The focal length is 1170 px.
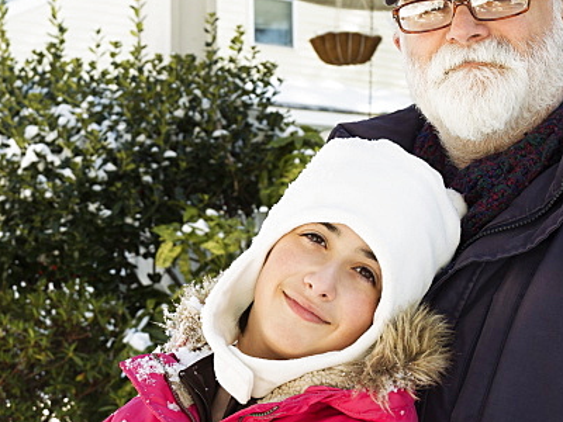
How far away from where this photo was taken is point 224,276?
6.50 feet

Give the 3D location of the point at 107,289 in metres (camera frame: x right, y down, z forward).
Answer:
(-0.90, 0.40, 5.97)

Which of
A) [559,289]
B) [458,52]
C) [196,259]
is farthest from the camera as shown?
[196,259]

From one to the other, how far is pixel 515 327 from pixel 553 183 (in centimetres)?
21

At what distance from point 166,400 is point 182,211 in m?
4.40

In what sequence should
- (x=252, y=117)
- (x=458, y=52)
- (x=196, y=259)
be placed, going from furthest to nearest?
(x=252, y=117)
(x=196, y=259)
(x=458, y=52)

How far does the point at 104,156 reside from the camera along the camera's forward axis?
607cm

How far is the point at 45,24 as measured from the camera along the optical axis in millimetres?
16355

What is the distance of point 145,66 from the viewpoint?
7718 mm

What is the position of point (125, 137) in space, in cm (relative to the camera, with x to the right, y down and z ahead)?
(-84, -40, 627)

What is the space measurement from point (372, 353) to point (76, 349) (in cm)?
352

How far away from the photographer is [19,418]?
15.8ft

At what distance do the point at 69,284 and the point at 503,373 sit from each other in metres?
3.87

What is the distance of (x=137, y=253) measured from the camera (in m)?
6.19

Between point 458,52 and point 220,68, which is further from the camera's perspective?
point 220,68

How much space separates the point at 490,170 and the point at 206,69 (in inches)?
201

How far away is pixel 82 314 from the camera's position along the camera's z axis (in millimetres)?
5063

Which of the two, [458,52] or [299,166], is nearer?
[458,52]

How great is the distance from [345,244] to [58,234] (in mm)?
4190

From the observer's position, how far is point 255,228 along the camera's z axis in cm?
574

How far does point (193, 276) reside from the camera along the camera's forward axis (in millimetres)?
5215

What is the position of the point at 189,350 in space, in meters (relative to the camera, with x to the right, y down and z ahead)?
(-0.16, 0.24, 1.97)

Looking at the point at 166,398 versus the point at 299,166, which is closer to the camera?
the point at 166,398
